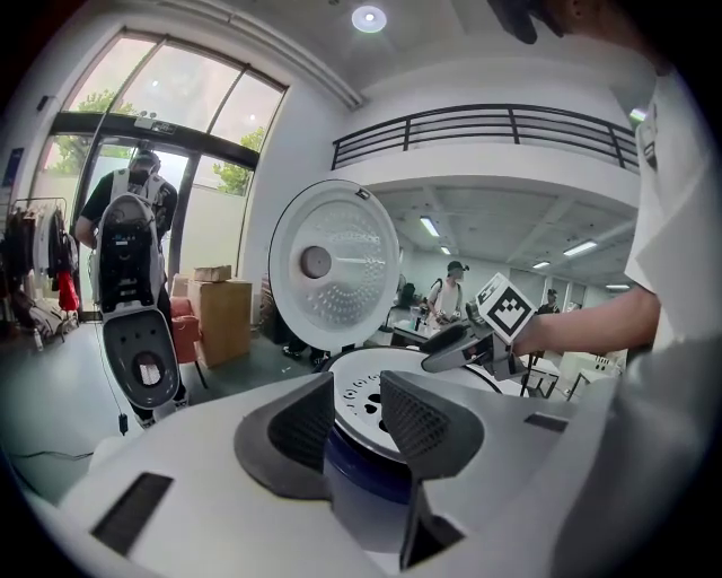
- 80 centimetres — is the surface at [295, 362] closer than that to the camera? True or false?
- false
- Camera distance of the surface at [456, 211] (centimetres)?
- 291.8 centimetres.
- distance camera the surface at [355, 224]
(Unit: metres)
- Its depth is about 0.275 metres.
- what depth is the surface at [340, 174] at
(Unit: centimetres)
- Looks like 265.8 centimetres.
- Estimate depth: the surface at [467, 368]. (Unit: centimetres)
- The surface at [467, 368] sits about 24.1 centimetres away.
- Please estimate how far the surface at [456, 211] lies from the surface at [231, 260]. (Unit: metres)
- About 4.139 metres, straight-line.
